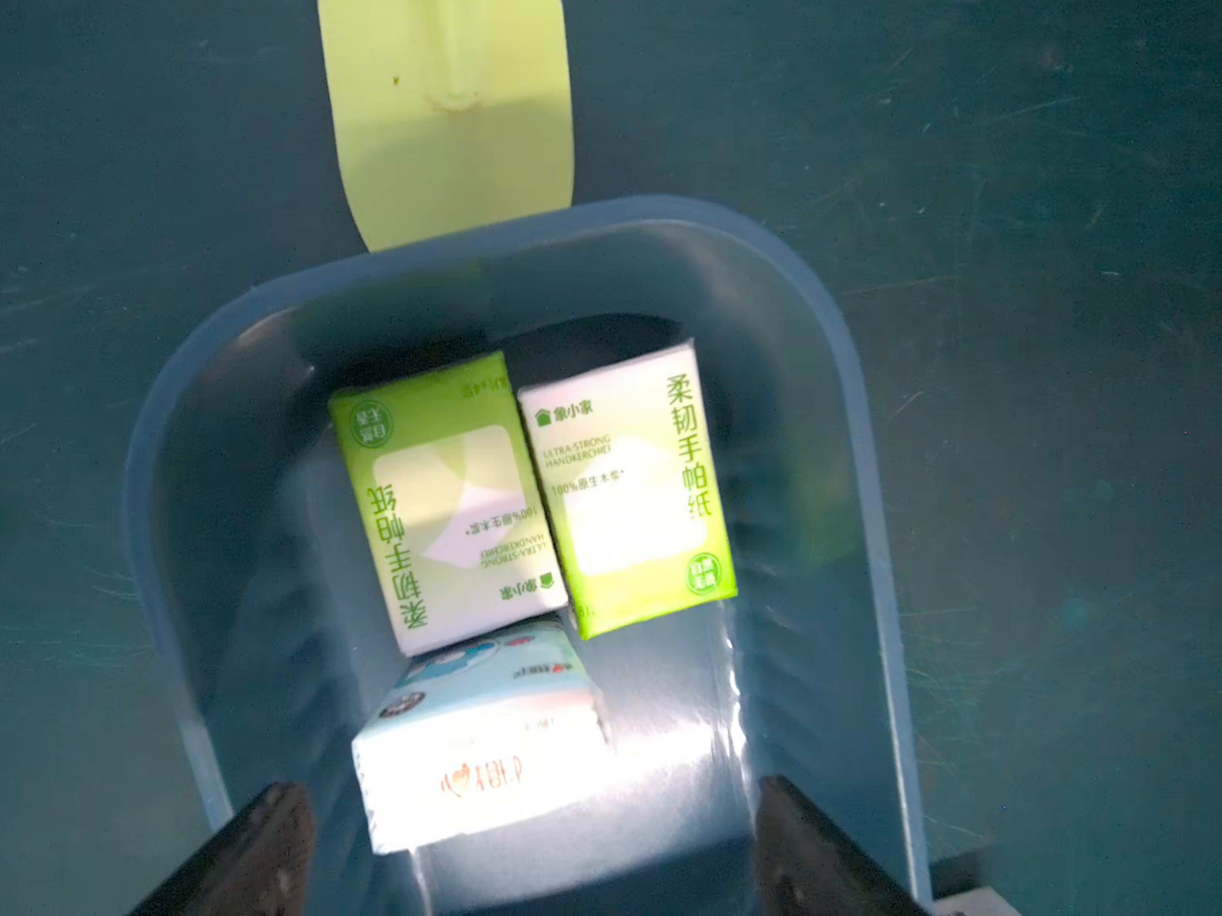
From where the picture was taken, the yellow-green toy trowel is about 0.151 metres away.
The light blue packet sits 0.112 metres from the camera.
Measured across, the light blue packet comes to 0.055 metres.
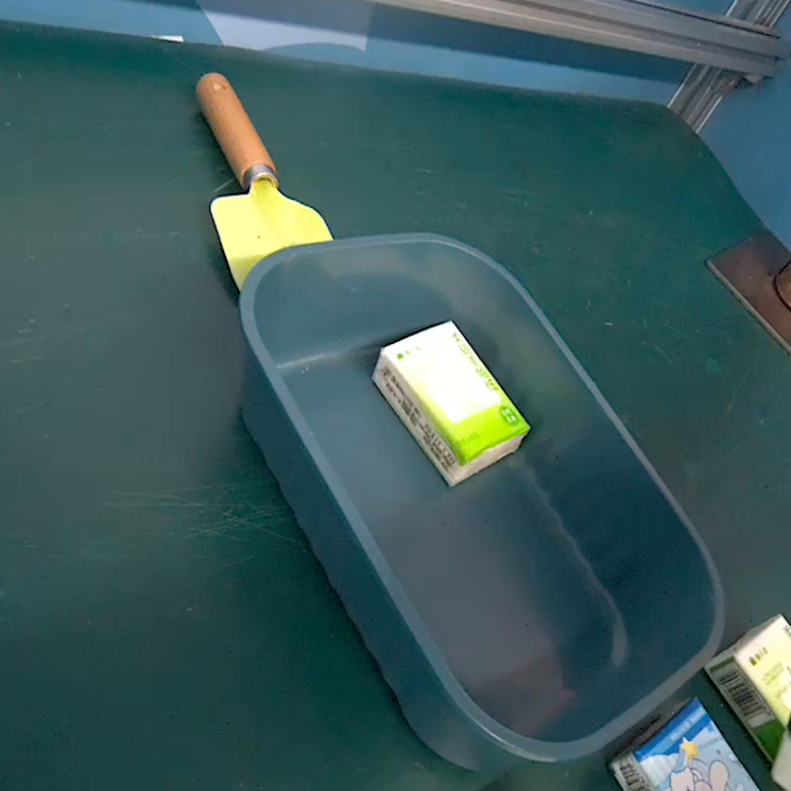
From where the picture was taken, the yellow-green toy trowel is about 0.392 metres away.
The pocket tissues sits 0.357 metres from the camera.
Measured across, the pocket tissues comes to 0.051 metres.
